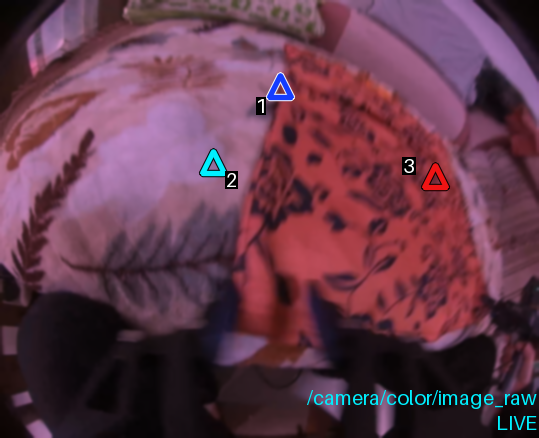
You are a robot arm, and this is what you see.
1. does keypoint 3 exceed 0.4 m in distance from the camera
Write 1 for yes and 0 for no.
0
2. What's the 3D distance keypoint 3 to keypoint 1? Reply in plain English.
They're about 0.27 m apart.
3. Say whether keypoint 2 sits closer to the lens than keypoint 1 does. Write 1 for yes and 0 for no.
1
